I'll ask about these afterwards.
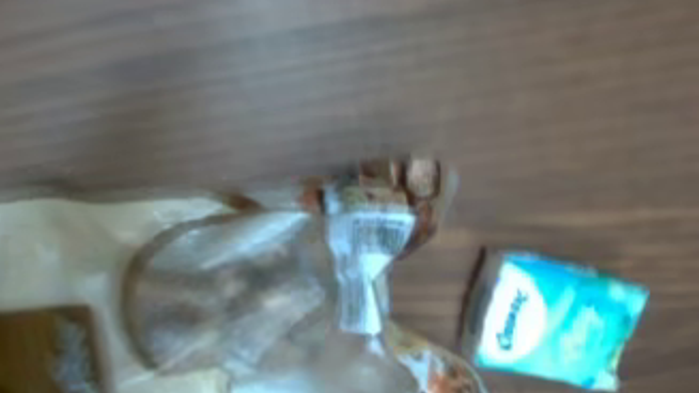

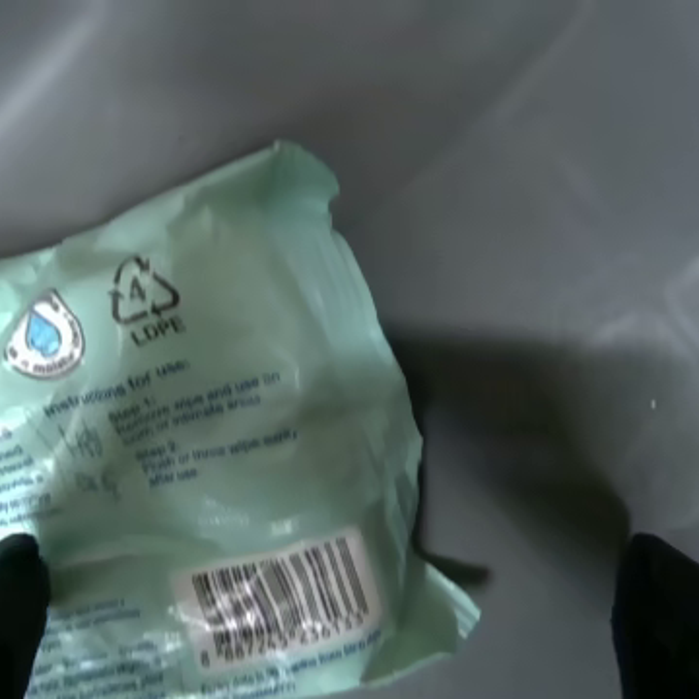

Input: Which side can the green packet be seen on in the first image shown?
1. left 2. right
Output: 2
